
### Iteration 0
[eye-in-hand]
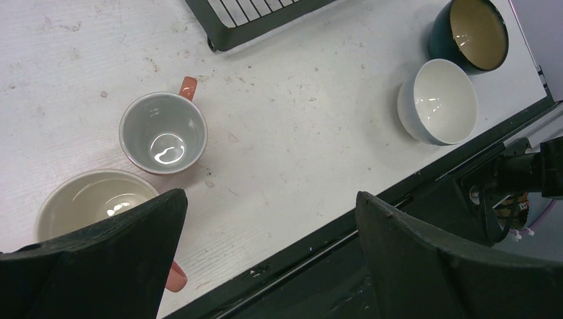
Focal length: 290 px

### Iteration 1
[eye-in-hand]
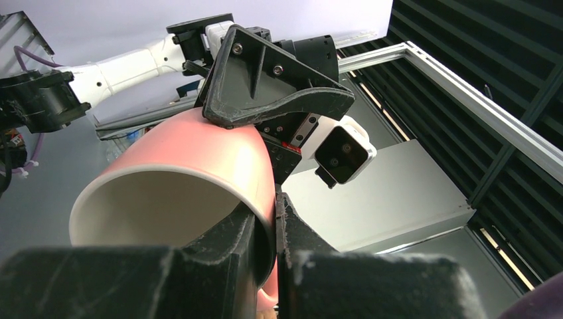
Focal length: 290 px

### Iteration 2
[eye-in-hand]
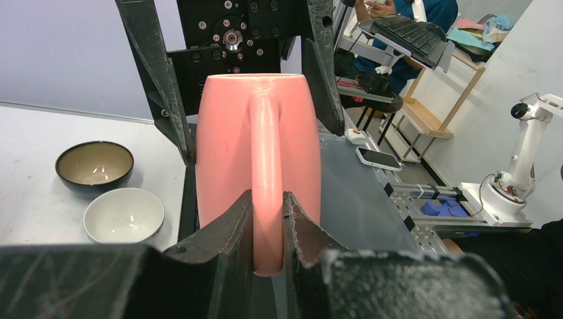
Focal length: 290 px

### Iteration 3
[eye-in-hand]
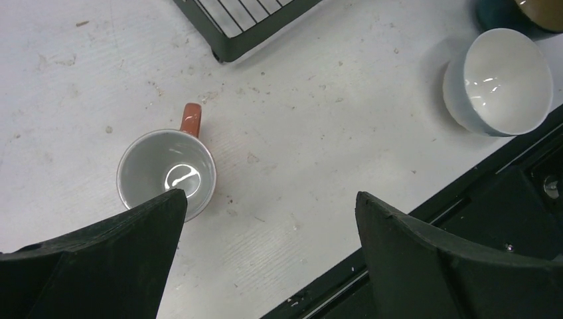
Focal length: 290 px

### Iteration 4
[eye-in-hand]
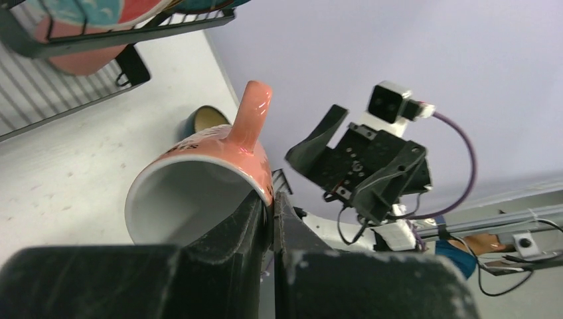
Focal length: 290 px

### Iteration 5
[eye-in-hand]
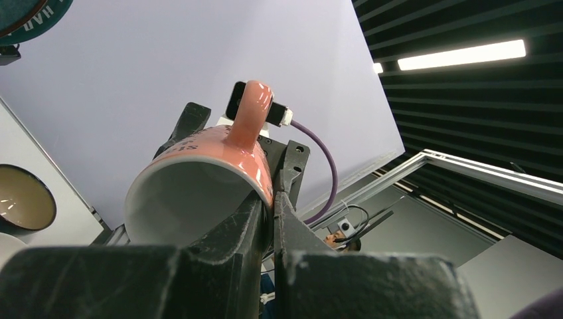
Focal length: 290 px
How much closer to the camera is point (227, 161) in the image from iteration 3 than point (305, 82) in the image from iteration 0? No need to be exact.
0.09 m
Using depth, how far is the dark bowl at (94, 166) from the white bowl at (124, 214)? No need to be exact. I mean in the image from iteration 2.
0.14 m
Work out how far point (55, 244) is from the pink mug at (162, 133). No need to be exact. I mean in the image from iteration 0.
0.25 m
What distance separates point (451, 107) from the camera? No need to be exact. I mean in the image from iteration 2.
2.56 m
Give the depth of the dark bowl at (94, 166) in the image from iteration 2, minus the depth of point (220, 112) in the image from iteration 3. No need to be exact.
0.26 m
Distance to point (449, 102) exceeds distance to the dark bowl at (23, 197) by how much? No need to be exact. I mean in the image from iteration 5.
2.34 m
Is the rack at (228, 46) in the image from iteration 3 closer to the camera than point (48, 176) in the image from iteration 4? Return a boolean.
true
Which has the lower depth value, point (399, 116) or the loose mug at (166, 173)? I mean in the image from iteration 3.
the loose mug at (166, 173)
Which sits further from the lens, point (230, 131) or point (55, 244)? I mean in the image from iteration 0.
point (230, 131)
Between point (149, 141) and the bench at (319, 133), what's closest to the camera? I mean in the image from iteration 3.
point (149, 141)
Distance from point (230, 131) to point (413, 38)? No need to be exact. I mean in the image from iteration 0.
0.34 m
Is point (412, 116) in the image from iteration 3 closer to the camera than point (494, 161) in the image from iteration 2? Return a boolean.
true
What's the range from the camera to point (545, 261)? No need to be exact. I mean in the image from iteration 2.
0.80 m
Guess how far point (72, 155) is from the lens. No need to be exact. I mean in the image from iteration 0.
0.28 m
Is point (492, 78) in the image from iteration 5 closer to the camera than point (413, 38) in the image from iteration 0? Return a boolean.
false
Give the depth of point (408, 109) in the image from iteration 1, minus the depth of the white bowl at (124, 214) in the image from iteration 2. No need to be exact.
2.79 m
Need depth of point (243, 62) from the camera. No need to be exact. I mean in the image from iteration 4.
0.82 m
